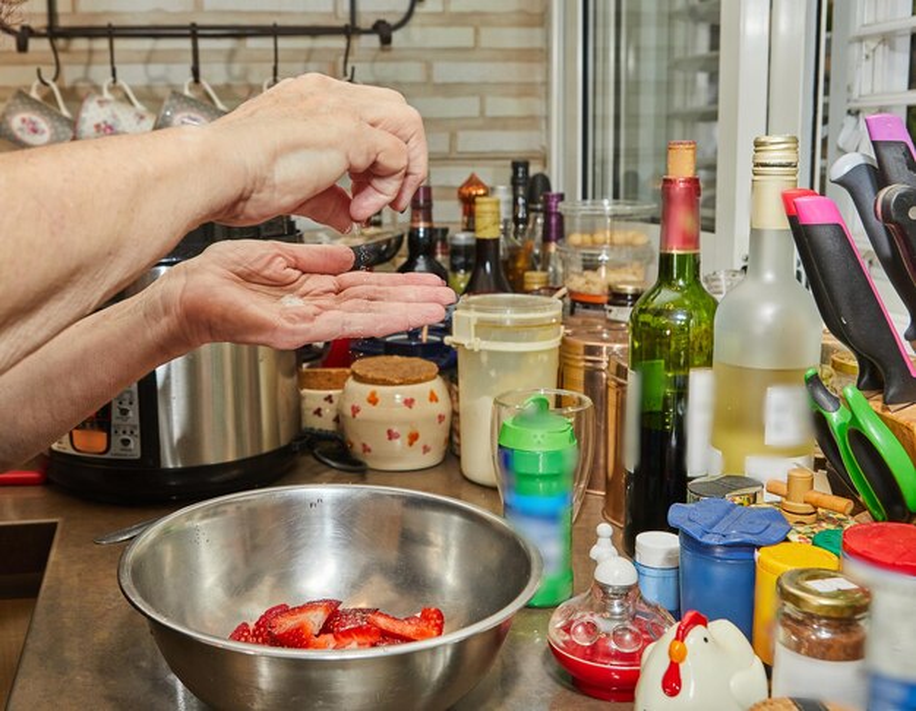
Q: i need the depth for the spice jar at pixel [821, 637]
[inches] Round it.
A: It's about 45 in away.
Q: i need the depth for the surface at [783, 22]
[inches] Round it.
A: It's about 71 in away.
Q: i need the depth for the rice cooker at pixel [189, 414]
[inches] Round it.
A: It's about 67 in away.
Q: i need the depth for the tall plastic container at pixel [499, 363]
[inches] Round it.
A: It's about 67 in away.
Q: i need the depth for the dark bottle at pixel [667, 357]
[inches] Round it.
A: It's about 58 in away.
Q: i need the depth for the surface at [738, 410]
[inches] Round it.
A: It's about 56 in away.
